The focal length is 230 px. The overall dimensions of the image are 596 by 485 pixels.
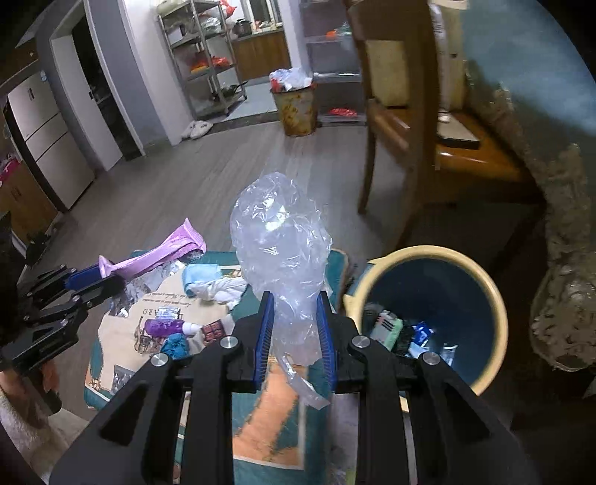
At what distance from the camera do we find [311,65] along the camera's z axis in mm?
1019

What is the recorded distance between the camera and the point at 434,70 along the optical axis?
0.15 meters

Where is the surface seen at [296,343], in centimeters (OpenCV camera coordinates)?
(0.0, 5.3, 11.4)

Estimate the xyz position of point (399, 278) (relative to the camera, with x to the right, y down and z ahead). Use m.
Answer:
(0.181, 0.060, 0.369)

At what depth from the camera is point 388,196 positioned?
0.80 m

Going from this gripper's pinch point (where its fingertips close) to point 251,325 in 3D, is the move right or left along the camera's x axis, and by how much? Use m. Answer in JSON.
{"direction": "left", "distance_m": 0.020}

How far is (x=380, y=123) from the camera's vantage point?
366 millimetres

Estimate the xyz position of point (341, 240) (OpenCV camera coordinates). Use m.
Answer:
(0.141, -0.010, 0.709)

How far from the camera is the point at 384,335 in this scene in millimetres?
404

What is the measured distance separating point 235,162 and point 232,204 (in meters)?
0.37

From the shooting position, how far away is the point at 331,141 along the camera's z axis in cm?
112.9

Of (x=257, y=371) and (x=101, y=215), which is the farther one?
(x=101, y=215)

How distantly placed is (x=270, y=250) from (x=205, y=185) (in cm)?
109.9

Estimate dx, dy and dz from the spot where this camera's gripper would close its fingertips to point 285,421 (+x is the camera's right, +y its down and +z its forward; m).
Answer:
(-0.015, 0.199, 0.110)

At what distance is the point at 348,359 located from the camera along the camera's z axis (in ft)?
0.24

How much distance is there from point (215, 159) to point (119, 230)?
27.91 inches

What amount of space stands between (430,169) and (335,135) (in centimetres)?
103.6

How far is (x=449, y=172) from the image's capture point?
0.25 meters

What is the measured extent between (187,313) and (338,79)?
1277 mm

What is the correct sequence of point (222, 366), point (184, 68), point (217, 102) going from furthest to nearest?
1. point (217, 102)
2. point (184, 68)
3. point (222, 366)

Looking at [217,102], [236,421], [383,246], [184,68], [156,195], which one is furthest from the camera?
[217,102]

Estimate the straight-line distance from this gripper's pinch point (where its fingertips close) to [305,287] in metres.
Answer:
0.02

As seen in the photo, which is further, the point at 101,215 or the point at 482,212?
the point at 101,215

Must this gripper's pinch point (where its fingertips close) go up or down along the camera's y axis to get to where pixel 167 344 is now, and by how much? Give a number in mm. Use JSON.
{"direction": "down", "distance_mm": 126}

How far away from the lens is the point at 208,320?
360 millimetres

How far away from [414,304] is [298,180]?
0.69m

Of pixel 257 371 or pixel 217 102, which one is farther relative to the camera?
pixel 217 102
